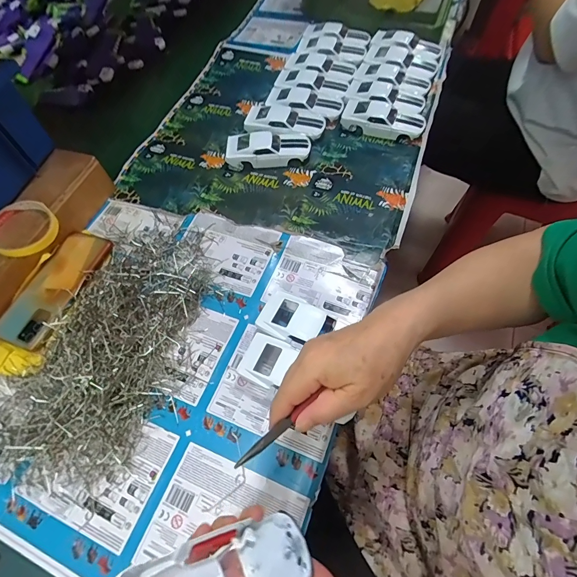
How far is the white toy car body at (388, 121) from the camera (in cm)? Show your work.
Opposite edges: (342, 112), (425, 128)
Real span ≈ 13.9 cm
Span in the image = √((425 − 342)² + (128 − 112)²) = 85 px
Focal length ≈ 350 px
Distance from the camera = focal length × real span / span in the image = 350 × 13.9 / 85 = 57.2 cm
